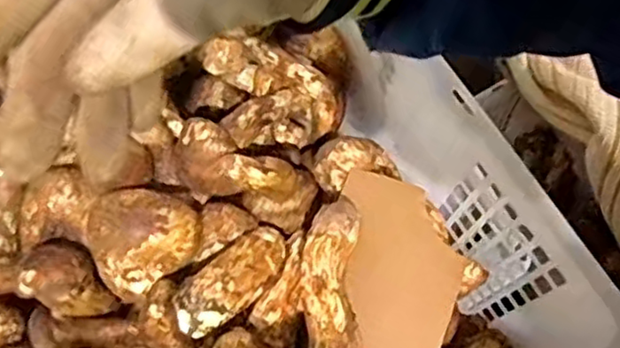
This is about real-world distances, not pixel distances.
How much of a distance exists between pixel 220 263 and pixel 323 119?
0.448 feet

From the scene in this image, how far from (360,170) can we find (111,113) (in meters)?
0.22

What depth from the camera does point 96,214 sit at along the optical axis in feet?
1.25

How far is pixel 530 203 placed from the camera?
36.2 cm

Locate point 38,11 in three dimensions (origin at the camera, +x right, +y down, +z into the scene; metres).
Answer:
(-0.081, -0.049, 0.199)

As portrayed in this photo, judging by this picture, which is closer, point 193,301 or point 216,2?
point 216,2

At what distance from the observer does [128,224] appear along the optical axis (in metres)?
0.38

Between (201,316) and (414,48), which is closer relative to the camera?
(414,48)

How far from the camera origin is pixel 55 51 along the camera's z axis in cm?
21.1

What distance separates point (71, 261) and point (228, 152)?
111mm

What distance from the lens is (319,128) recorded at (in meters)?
0.47

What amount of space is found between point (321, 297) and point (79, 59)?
0.20 m

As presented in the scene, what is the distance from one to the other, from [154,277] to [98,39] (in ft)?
0.68

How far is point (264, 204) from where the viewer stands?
0.42 m

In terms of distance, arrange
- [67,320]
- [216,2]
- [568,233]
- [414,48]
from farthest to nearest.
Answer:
[67,320]
[568,233]
[414,48]
[216,2]

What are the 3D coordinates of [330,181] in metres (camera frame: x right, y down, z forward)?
(0.013, 0.005, 0.424)

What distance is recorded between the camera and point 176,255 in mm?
385

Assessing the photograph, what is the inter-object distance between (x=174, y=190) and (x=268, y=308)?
0.10 meters

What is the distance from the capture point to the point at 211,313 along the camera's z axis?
1.216 ft

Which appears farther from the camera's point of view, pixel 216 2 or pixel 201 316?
pixel 201 316

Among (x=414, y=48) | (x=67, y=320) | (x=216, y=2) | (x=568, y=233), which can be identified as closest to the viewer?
(x=216, y=2)

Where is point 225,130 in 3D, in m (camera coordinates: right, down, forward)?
(-0.053, -0.027, 0.415)

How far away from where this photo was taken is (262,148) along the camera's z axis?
0.46 metres
